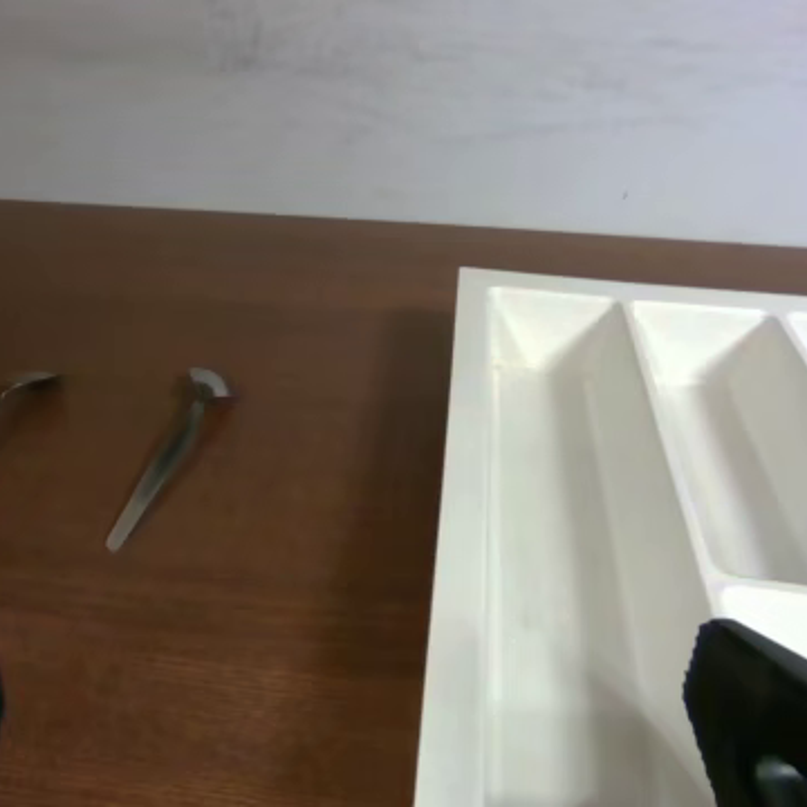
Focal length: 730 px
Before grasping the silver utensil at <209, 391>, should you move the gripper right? Nope.
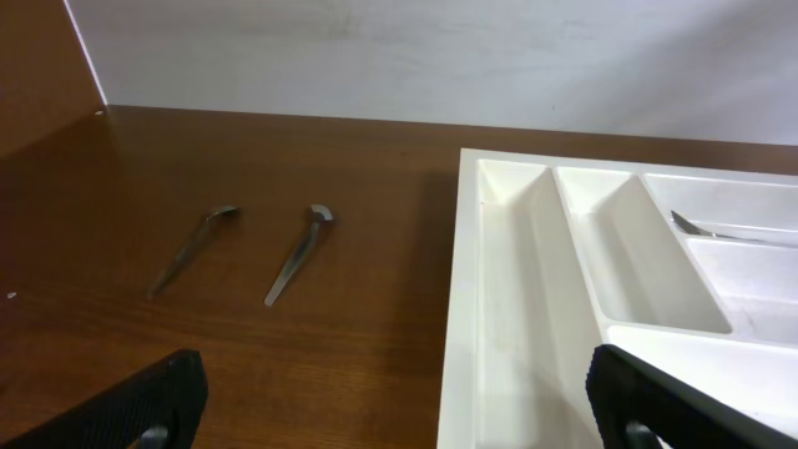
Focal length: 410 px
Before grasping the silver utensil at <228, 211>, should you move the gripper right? Nope.
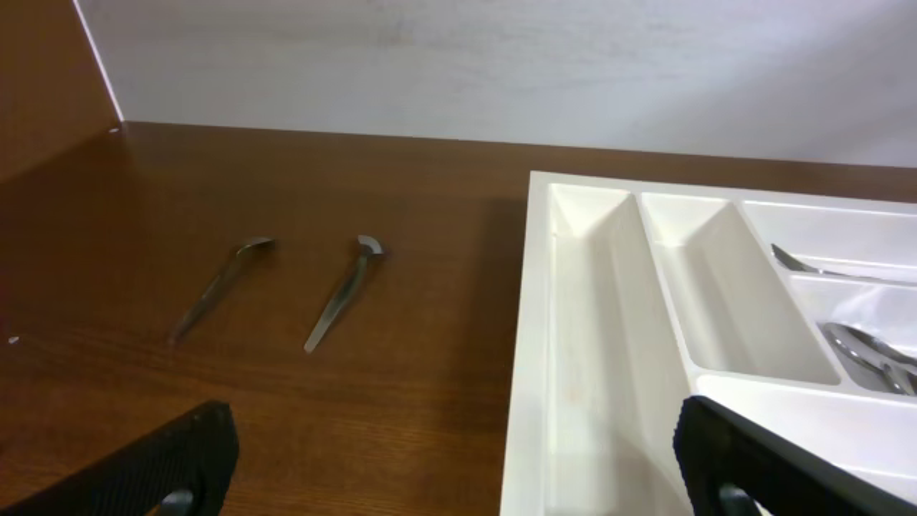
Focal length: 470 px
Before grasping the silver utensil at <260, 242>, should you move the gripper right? Nope.
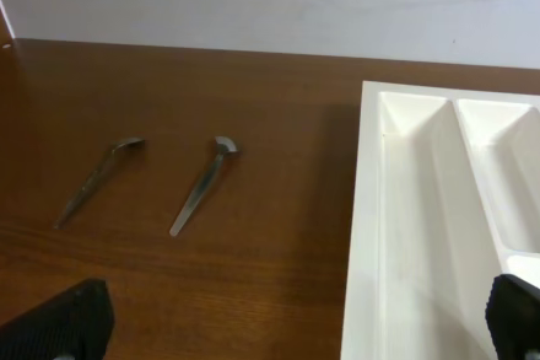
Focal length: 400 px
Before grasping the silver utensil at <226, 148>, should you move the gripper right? Nope.
